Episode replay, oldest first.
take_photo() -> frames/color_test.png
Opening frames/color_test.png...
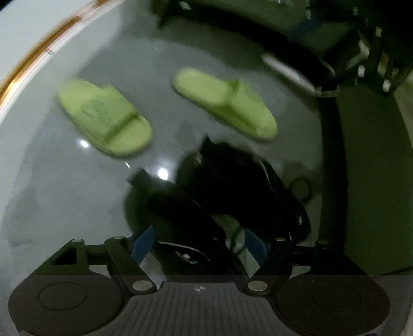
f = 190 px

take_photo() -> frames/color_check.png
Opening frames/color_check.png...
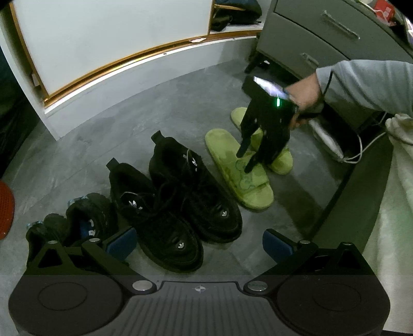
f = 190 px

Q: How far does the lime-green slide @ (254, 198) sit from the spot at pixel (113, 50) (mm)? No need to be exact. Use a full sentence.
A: Measured in 3D, the distance from the spot at pixel (113, 50) to the lime-green slide @ (254, 198) is 540 mm.
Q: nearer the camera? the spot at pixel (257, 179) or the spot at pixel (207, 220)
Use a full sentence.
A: Of the spot at pixel (257, 179) and the spot at pixel (207, 220), the camera is closer to the spot at pixel (207, 220).
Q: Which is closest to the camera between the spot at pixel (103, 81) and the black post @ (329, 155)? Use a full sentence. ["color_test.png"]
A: Between the spot at pixel (103, 81) and the black post @ (329, 155), the lens is nearest to the spot at pixel (103, 81).
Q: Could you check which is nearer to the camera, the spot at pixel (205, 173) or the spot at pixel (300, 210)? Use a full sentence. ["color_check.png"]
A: Between the spot at pixel (205, 173) and the spot at pixel (300, 210), the one that comes first in depth is the spot at pixel (205, 173).
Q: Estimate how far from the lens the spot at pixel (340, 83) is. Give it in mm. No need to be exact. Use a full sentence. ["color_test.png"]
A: The camera is separated from the spot at pixel (340, 83) by 377 mm.
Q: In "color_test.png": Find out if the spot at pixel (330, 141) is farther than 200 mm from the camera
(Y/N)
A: Y.
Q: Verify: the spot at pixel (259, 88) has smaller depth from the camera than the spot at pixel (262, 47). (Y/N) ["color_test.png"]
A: Y.
